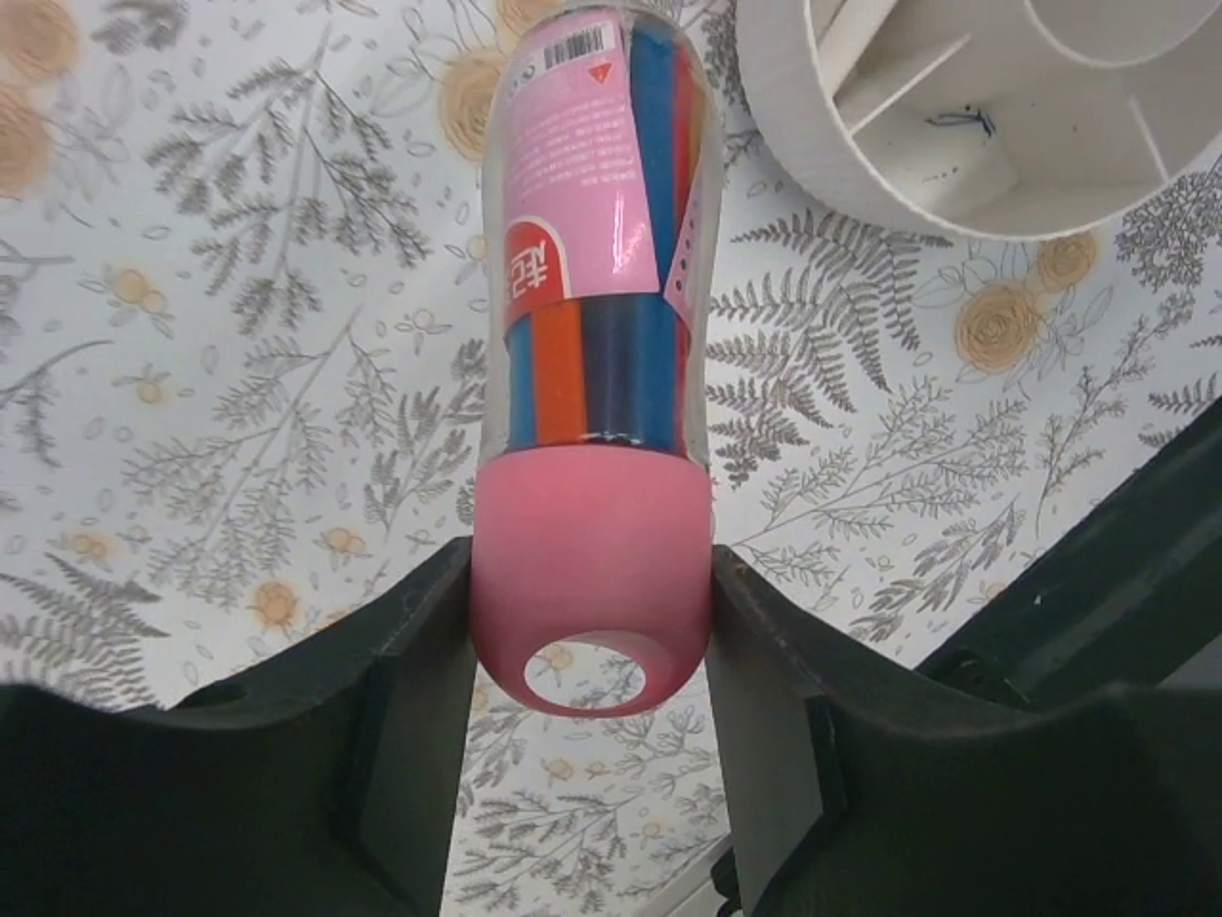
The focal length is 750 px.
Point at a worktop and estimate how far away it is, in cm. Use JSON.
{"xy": [230, 381], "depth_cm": 30.7}
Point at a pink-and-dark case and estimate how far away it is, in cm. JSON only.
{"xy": [592, 287], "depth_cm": 12.6}
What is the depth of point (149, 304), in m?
0.294
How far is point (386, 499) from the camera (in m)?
0.332
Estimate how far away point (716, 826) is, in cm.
41.6
